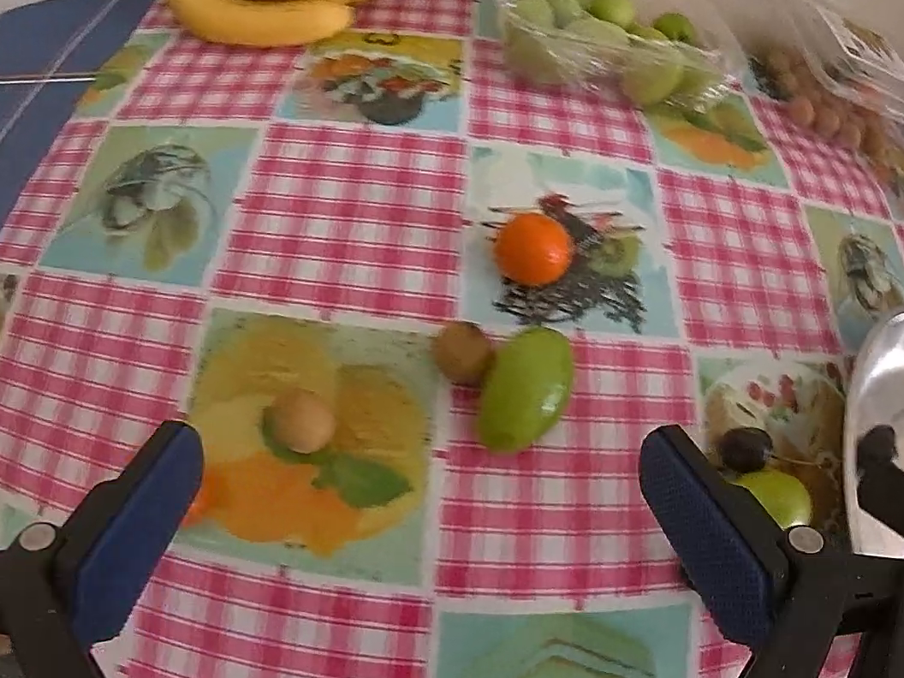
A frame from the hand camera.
**Across the image, toward the green mango, which way does the tan round fruit at (305, 419) need to go? Left or right?**
right

**Which way across the photo must the tan round fruit at (305, 419) be dragged so that it reaches the small orange at (533, 249)? Answer right or left.**
right

**in the picture, is the green mango down or up relative to the small orange at (533, 249)?**
down

**Imagine sliding the small orange at (533, 249) to where the kiwi at (465, 353) is: how far left/right, up/down and forward/back does it go, by the camera's axes? Answer in millimetres. A rough figure will do. Count right and up and forward as positive.**
(-34, -45, -23)

